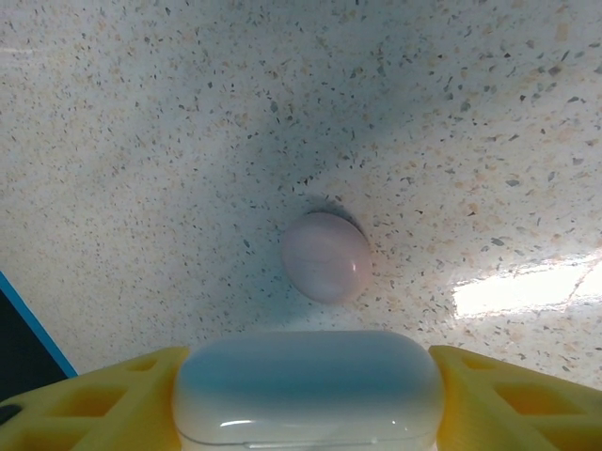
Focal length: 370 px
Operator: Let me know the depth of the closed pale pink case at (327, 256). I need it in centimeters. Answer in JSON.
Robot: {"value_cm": 17.5}
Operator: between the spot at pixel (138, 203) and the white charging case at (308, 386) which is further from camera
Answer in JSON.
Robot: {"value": "spot at pixel (138, 203)"}
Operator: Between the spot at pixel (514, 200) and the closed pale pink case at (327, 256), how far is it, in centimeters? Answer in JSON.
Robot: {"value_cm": 8.2}
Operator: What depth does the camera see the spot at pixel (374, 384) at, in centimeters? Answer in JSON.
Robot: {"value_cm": 7.2}
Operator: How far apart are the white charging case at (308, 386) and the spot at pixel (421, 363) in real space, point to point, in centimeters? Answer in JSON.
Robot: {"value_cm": 2.4}
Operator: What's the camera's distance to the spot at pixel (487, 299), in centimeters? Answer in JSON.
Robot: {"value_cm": 16.8}
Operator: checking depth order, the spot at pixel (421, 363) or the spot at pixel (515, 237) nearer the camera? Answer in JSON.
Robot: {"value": "spot at pixel (421, 363)"}
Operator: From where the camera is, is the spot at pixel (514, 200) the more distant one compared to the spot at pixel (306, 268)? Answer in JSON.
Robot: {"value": false}
